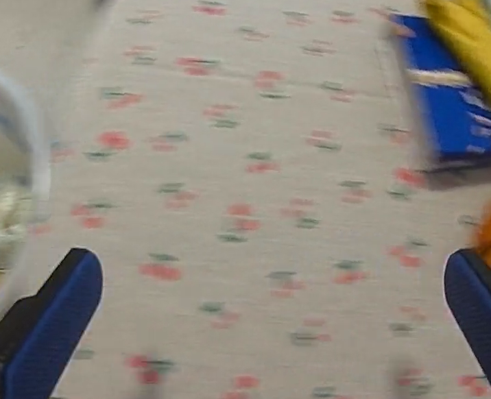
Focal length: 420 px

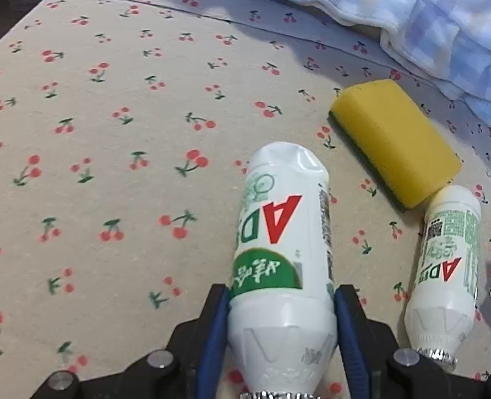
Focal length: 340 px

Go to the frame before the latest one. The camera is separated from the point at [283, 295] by 18.3 centimetres.
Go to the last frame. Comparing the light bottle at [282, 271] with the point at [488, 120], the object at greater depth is the point at [488, 120].
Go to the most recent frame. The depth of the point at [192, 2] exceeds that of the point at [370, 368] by 17.8 centimetres.
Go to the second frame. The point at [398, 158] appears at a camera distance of 18.5 centimetres.
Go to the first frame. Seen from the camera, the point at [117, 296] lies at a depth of 18.0 centimetres.
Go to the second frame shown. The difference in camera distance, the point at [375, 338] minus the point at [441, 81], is -18.4 centimetres.
